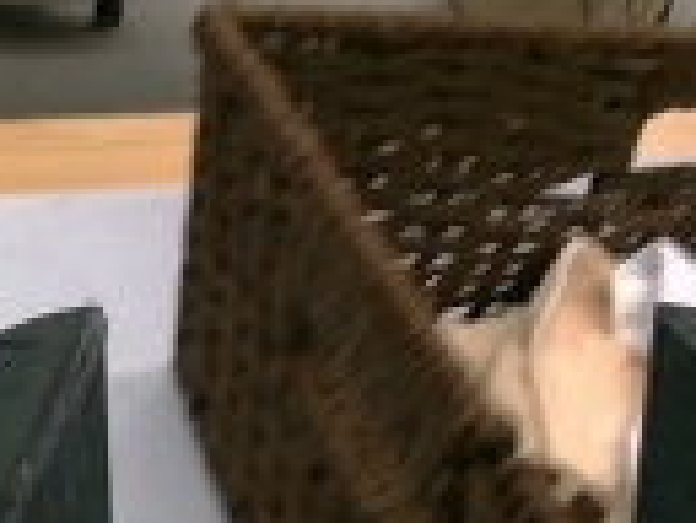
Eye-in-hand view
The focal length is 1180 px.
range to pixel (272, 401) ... 286 mm.
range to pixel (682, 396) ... 97 mm.
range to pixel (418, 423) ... 209 mm.
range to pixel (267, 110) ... 272 mm.
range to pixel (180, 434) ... 354 mm.
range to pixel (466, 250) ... 385 mm.
